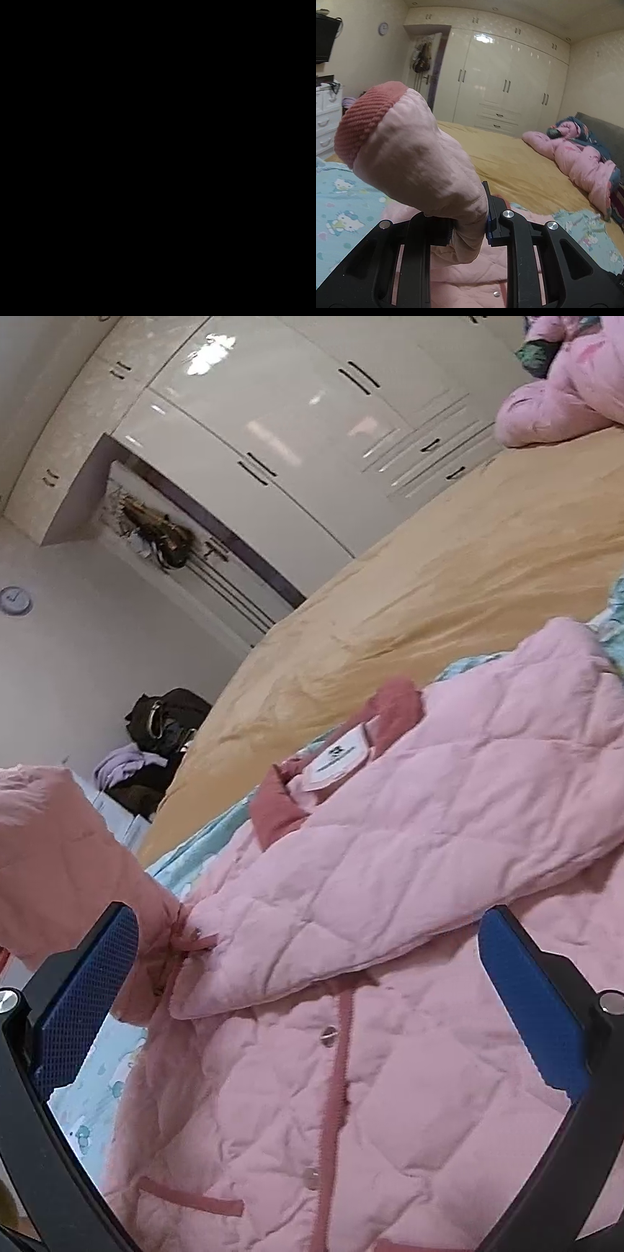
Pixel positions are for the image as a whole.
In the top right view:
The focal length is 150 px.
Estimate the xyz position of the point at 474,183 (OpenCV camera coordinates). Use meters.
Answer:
(0.002, 0.016, 0.075)

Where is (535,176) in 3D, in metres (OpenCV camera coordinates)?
(0.419, 0.143, 0.865)

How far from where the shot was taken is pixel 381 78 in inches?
77.72

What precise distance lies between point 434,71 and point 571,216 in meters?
2.787

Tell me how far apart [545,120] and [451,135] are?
2120 mm

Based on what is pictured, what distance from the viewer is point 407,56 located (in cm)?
248.2

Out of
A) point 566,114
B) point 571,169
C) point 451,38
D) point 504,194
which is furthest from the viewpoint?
point 566,114

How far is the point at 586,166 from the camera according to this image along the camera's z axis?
2.443 ft

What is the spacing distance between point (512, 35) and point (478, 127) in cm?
188.4

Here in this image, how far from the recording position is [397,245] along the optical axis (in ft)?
0.207

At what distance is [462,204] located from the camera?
65 mm

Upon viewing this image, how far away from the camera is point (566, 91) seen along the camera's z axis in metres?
2.211

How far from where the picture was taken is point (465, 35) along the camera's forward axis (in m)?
1.935

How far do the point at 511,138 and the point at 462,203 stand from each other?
5.336ft

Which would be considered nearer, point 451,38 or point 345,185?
point 345,185

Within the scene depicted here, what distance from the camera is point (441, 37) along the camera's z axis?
2097 millimetres

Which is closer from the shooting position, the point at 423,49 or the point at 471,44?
the point at 471,44

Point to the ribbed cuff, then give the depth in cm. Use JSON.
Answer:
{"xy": [366, 118], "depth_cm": 4.6}
